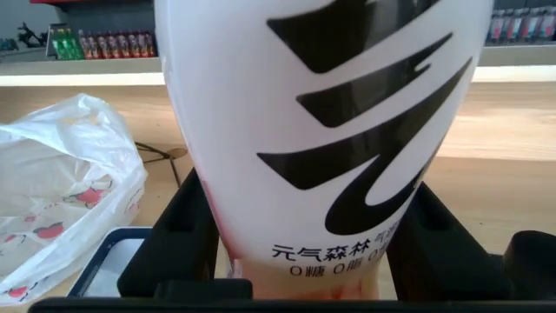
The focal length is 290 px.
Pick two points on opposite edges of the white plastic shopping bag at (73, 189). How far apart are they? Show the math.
True span ≈ 22.7 cm
Opposite edges: (73, 97), (73, 272)
Span in the image = 272 - 97 = 175 px
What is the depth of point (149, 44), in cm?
177.9
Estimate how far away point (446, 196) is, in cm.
39.9
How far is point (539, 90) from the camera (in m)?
0.382
